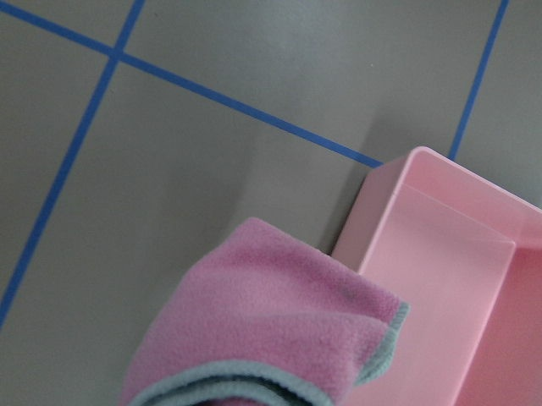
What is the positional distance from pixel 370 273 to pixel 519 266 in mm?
180

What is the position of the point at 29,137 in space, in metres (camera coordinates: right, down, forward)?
(-0.243, -0.064, 0.391)

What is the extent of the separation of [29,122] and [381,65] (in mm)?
390

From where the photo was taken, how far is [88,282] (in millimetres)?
402

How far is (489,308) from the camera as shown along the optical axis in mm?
477

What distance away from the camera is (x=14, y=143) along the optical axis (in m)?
0.388

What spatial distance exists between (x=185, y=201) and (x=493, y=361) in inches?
15.27

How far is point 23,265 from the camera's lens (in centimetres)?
38.7

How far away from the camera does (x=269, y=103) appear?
1.443 feet

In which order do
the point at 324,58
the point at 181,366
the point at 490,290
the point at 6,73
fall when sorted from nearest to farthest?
the point at 181,366 → the point at 6,73 → the point at 324,58 → the point at 490,290

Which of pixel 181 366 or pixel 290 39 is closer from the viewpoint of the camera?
pixel 181 366

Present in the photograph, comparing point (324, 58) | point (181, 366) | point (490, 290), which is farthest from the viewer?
point (490, 290)

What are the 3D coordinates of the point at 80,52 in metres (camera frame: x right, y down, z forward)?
(-0.195, -0.153, 0.400)

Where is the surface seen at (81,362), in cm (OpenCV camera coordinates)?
(-19.6, 16.6, 40.2)

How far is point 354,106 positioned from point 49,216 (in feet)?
1.150

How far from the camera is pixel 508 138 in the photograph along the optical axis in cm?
50.3

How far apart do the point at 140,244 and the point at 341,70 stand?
30.0cm

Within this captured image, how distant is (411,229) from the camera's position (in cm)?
47.3

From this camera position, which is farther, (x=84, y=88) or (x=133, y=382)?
(x=84, y=88)

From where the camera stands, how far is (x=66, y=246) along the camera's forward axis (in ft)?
1.308

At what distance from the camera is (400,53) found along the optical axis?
47.1 cm

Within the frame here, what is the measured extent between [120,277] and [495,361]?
0.422m

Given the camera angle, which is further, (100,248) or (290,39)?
(290,39)
